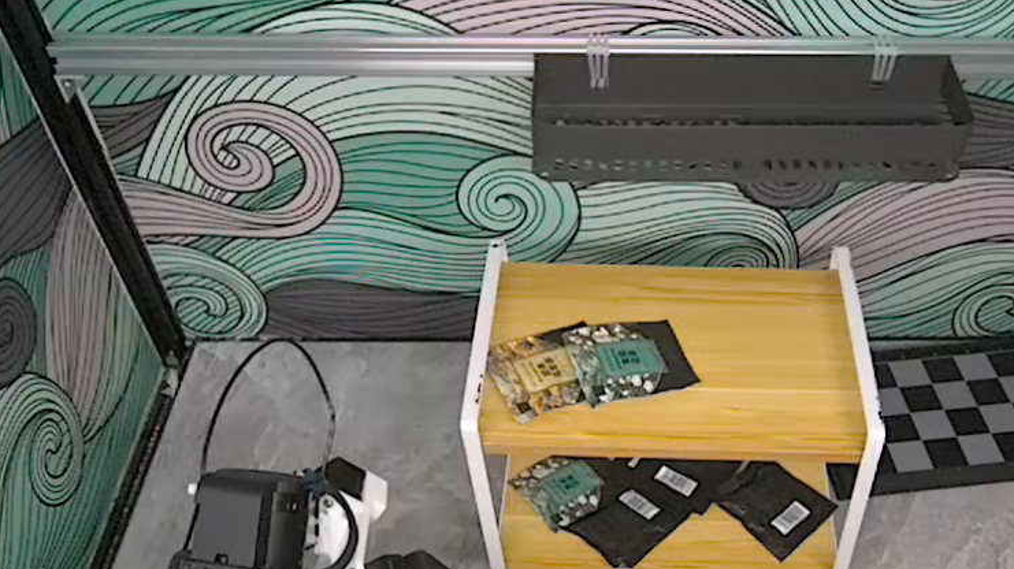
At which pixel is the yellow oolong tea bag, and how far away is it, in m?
(535, 374), 0.743 m
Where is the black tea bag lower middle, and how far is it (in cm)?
(750, 490), 88.6 cm
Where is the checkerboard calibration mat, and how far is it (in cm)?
(944, 412), 111.8 cm
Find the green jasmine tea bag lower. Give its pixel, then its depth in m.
(563, 490), 0.886 m
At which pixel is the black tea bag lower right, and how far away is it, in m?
(779, 505), 0.877 m
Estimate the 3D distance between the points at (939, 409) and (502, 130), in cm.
57.3
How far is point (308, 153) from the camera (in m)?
1.09
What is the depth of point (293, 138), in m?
1.07
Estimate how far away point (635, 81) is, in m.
0.97
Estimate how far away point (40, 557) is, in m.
1.00
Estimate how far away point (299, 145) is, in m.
1.08
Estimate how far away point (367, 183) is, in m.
1.12
